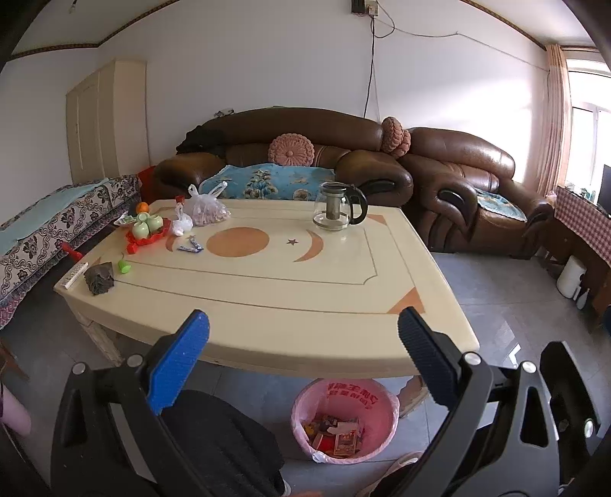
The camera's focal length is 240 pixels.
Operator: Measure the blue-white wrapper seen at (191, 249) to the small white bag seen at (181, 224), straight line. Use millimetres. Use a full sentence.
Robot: The estimated distance from the small white bag seen at (181, 224) to the blue-white wrapper seen at (191, 249) is 138 mm.
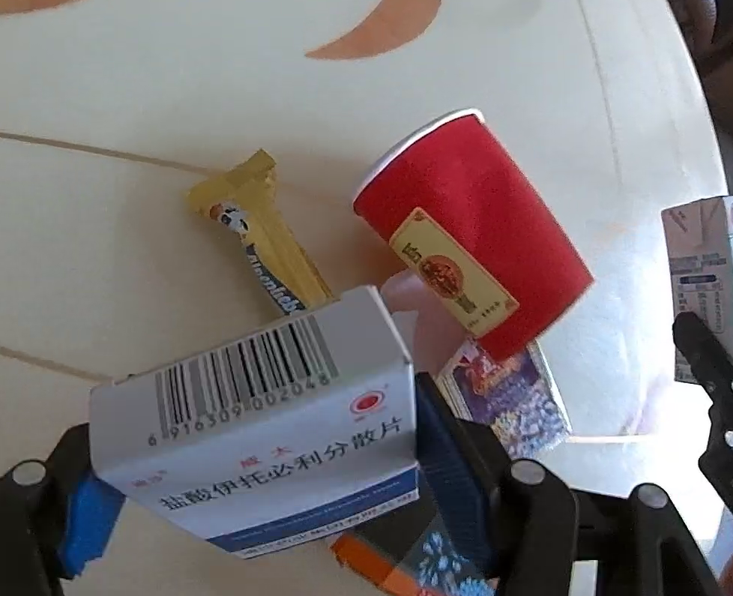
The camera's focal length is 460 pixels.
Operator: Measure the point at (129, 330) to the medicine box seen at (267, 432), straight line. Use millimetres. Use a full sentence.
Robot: The estimated distance from the medicine box seen at (267, 432) to the point at (129, 330) is 128 mm.
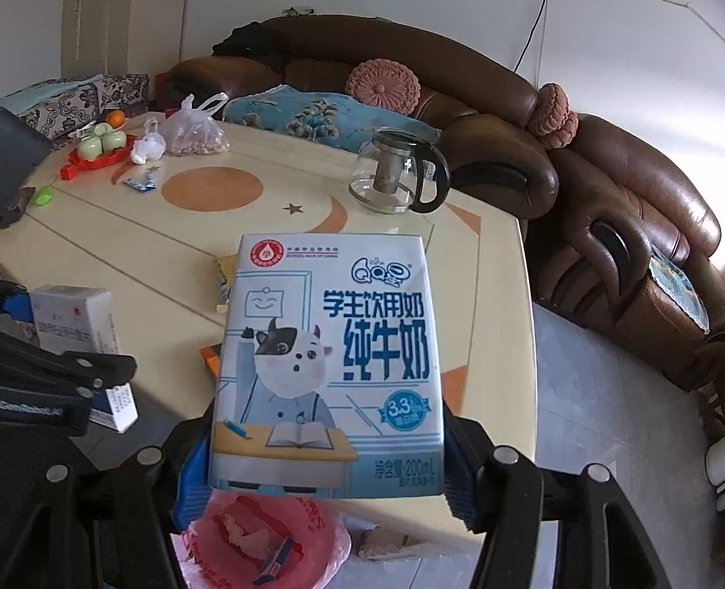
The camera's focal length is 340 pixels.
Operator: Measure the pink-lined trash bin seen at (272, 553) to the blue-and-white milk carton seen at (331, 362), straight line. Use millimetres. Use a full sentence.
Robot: The estimated distance from the blue-and-white milk carton seen at (331, 362) to the pink-lined trash bin seen at (272, 553) is 652 mm.
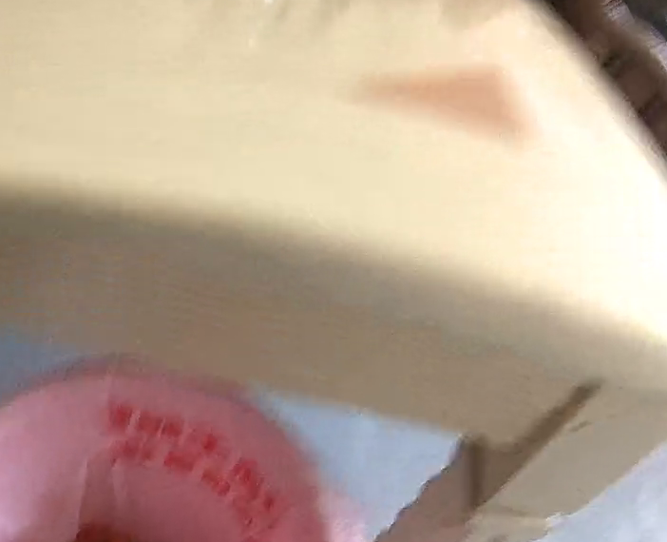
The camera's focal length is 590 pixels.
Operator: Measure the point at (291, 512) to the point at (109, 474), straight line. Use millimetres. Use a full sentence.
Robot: The estimated distance from the point at (109, 474) to the point at (291, 512) is 160 mm.
